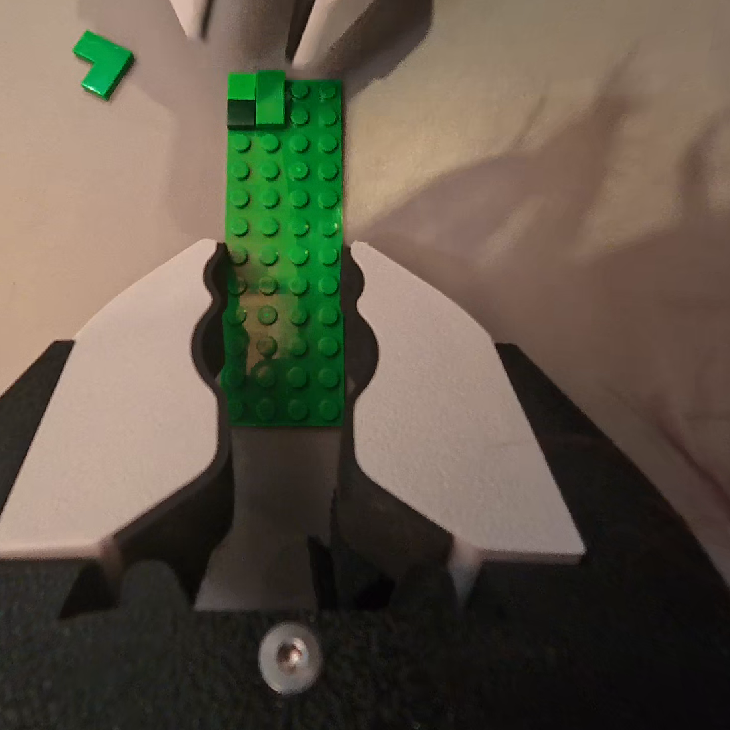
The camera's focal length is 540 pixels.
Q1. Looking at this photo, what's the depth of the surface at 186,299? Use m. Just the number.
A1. 0.100

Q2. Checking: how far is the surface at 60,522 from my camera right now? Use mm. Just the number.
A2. 63

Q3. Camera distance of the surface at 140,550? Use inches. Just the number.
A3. 2.6

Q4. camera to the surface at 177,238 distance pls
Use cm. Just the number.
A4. 13.9

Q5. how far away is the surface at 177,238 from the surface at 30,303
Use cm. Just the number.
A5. 4.3

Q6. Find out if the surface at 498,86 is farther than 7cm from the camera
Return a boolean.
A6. True

